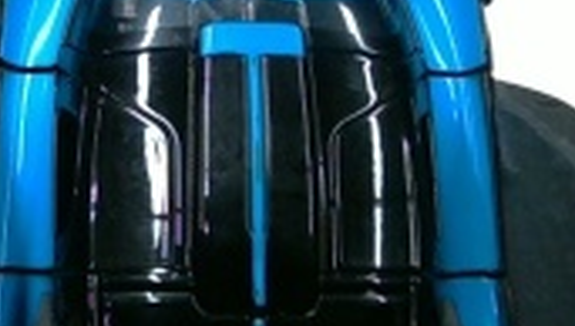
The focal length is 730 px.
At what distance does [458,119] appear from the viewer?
0.295ft

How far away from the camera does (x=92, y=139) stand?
8.2cm

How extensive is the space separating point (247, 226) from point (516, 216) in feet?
0.109

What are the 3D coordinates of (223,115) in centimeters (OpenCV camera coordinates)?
(-0.7, -0.5, 8.2)

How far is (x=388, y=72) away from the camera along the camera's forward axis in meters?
0.088

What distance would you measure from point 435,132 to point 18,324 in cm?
5.2

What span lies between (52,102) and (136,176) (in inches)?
0.52

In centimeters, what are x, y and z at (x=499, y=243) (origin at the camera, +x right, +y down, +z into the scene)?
(2.3, 0.9, 9.0)

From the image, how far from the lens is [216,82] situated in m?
0.082

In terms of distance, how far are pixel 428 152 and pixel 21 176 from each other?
0.047m

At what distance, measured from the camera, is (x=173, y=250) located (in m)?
0.080

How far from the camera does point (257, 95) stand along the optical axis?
8.2cm

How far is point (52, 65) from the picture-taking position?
0.267 ft

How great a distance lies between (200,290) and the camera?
8.0 cm

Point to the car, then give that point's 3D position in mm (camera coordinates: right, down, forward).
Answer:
(240,105), at (-5, -6, 82)
